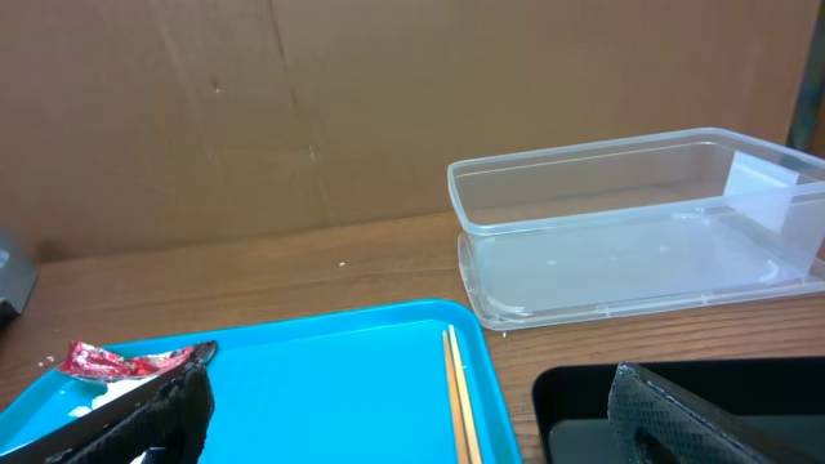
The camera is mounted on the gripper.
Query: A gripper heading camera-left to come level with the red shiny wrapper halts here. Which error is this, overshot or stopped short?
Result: stopped short
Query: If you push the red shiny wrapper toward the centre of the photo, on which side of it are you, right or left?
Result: left
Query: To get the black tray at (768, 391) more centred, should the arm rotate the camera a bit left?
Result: no
